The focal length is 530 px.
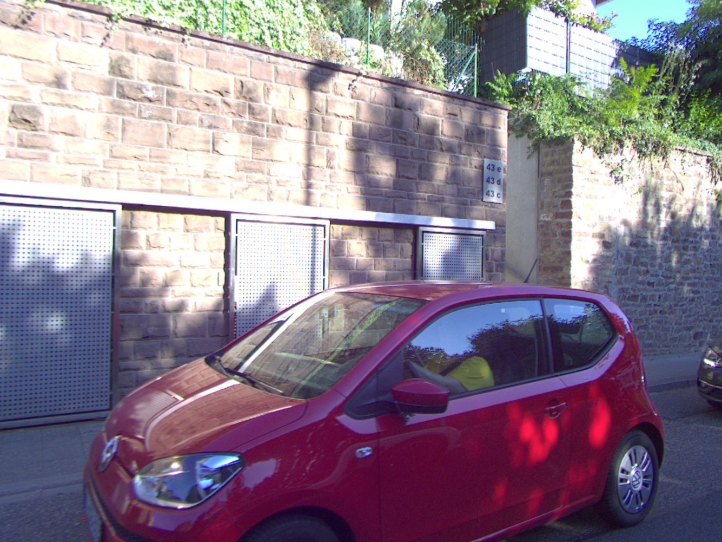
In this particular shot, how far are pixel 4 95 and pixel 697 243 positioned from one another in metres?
11.8

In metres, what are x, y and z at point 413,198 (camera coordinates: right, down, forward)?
(0.70, -0.94, 7.25)

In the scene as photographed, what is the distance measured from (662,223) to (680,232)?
639 millimetres

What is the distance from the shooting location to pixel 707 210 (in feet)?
36.6

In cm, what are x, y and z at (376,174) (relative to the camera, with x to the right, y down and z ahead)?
(19, -121, 691)

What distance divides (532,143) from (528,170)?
46 centimetres

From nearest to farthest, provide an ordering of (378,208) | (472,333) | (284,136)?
1. (472,333)
2. (284,136)
3. (378,208)

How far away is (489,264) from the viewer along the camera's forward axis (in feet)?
26.3

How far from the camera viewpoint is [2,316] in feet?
15.4

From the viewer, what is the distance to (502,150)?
1006cm

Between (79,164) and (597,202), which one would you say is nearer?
(79,164)

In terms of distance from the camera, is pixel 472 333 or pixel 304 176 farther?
pixel 304 176

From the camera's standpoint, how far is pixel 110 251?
5095 millimetres

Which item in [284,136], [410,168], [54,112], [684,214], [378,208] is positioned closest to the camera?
[54,112]

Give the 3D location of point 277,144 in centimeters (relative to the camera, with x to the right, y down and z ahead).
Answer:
(-97, -140, 607)

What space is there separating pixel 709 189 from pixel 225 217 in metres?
10.1

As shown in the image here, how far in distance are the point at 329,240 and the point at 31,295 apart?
3241 mm

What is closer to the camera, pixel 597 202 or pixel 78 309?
pixel 78 309

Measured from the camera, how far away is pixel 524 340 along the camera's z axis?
3125mm

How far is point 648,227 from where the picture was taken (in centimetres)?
1003

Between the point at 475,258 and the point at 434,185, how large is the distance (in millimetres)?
1191

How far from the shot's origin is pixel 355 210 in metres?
6.56

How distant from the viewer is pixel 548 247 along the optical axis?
9299mm
